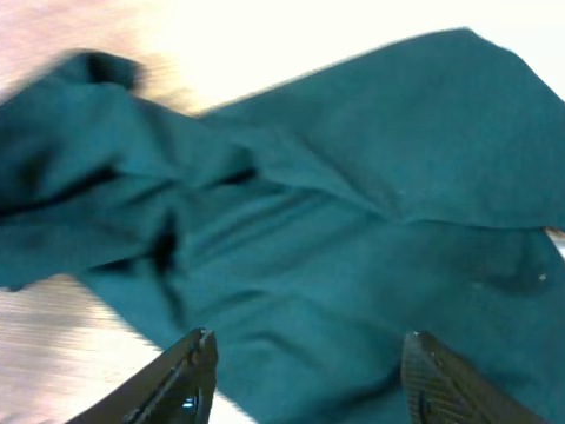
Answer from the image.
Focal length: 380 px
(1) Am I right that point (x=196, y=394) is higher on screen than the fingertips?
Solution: no
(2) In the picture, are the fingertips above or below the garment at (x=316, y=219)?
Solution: below
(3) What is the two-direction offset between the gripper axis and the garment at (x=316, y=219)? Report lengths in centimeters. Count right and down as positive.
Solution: [0.4, 4.0]
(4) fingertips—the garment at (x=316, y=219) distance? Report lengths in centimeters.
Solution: 16.1
